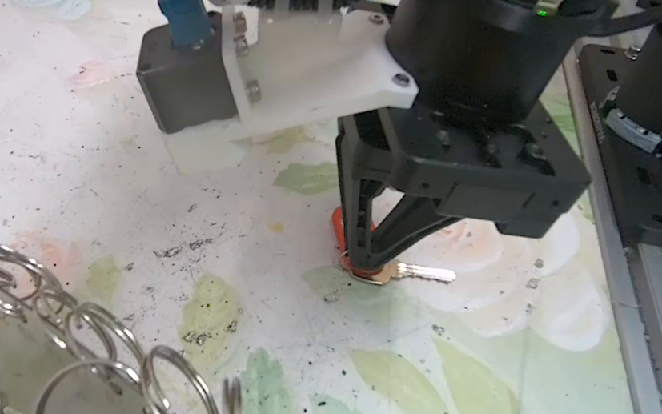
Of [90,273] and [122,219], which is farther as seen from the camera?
[122,219]

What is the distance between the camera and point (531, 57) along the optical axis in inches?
7.24

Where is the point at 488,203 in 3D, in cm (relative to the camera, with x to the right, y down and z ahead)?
(5.0, -0.1, 19.5)

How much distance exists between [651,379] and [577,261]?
6.4cm

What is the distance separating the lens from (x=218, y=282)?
26.6 cm

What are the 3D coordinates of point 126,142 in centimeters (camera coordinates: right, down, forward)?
(-13.5, -3.9, 33.2)

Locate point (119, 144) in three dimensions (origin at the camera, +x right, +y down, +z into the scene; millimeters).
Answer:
(-138, -38, 329)

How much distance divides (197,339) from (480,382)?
0.417ft

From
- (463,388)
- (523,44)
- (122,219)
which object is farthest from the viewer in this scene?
(122,219)

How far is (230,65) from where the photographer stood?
18.0cm

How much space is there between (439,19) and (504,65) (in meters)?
0.025

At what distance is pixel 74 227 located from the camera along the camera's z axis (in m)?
0.276

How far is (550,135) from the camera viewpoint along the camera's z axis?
0.211 metres

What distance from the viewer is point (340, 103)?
0.188m

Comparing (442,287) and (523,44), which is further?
(442,287)

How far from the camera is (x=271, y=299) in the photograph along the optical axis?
0.264m

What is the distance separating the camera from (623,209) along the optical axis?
0.338 metres

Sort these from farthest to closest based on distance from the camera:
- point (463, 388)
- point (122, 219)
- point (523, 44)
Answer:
point (122, 219) > point (463, 388) > point (523, 44)

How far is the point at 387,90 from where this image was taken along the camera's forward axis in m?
0.189

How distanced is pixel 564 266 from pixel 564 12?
0.551 ft

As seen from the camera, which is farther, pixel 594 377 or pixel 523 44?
pixel 594 377

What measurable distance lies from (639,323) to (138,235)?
0.254 metres

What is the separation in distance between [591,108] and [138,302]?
326 mm
